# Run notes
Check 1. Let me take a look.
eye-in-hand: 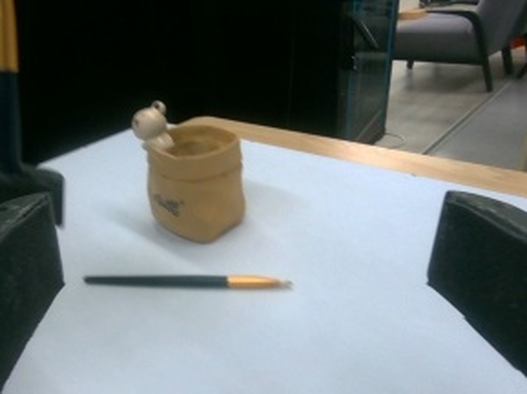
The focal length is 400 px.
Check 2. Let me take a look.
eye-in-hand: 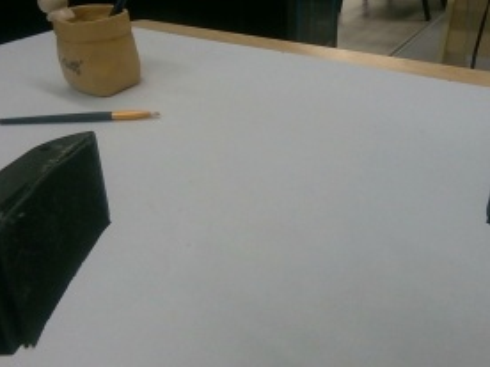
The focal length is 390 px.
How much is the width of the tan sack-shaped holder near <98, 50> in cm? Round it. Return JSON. {"value_cm": 8}
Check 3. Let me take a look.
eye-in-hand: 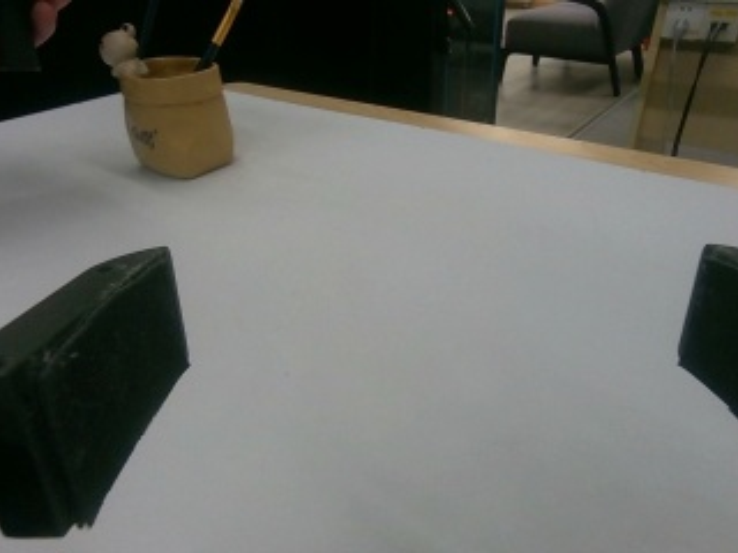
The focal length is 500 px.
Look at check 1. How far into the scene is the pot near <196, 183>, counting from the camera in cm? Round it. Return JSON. {"value_cm": 29}
